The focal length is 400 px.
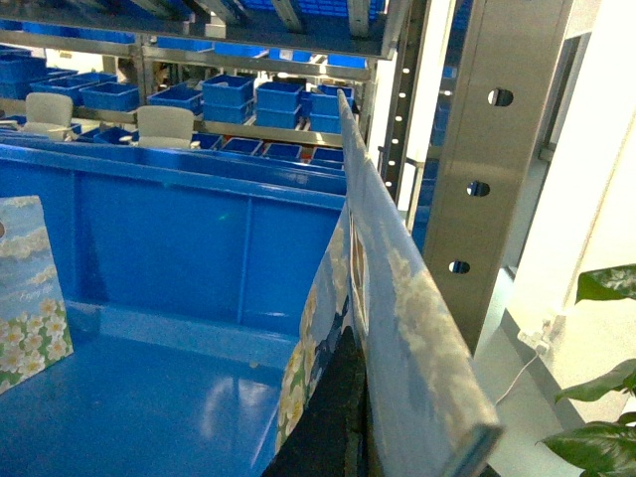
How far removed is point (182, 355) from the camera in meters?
0.407

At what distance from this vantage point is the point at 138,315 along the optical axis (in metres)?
0.426

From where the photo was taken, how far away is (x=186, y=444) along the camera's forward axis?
0.995 ft

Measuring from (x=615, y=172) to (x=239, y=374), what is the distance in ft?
4.658

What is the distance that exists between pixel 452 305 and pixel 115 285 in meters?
0.362

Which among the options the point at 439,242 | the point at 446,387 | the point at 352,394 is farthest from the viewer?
the point at 439,242

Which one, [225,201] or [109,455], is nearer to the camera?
[109,455]

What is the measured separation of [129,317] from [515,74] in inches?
16.24

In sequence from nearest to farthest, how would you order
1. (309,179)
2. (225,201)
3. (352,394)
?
(352,394) → (225,201) → (309,179)

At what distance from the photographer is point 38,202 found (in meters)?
0.353

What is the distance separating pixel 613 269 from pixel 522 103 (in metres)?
0.824

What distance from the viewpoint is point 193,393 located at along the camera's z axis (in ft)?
1.172

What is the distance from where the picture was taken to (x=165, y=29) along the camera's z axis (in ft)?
3.046

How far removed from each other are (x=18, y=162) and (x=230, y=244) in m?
0.233

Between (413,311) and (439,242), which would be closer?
(413,311)

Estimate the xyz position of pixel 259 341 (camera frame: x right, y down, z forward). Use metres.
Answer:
(-0.068, 0.096, 0.412)

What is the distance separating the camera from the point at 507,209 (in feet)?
0.730

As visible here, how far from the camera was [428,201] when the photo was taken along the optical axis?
0.778ft

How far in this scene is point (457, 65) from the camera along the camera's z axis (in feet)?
0.661

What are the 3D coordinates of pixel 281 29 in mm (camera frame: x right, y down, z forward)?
(-100, -496, 900)

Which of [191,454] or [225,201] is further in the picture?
[225,201]

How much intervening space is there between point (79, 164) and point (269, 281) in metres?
0.223

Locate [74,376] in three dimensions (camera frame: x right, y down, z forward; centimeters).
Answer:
(-22.3, 11.3, 35.3)
